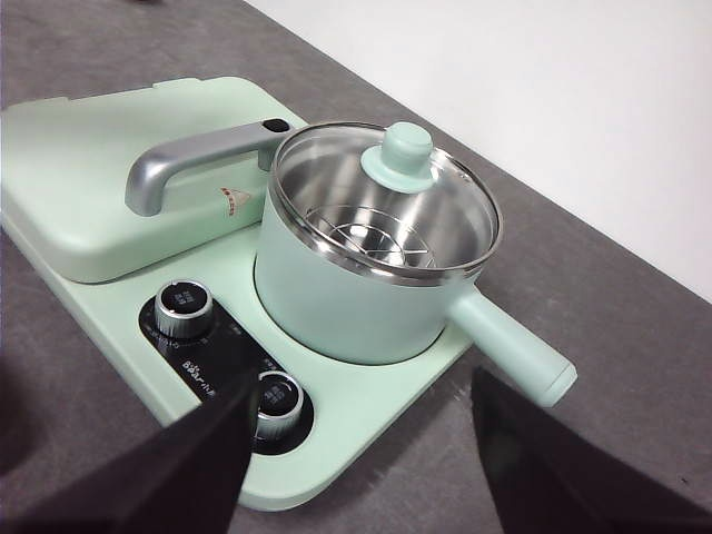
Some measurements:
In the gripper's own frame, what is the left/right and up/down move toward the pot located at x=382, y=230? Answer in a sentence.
Aligning the claw with the pot located at x=382, y=230 in the end effector's frame takes 0.013m right and 0.044m down.
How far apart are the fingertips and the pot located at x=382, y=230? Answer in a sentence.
The distance from the fingertips to the pot located at x=382, y=230 is 0.273m.
